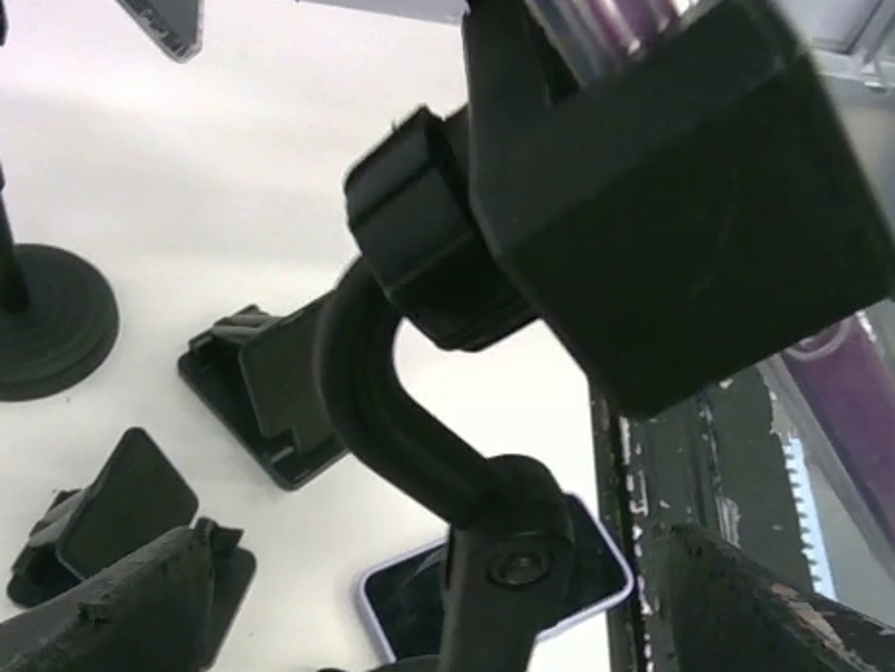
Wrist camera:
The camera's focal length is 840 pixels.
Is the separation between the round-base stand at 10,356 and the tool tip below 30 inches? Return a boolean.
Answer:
True
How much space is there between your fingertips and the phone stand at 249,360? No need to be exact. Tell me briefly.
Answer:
Looks like 11 inches.
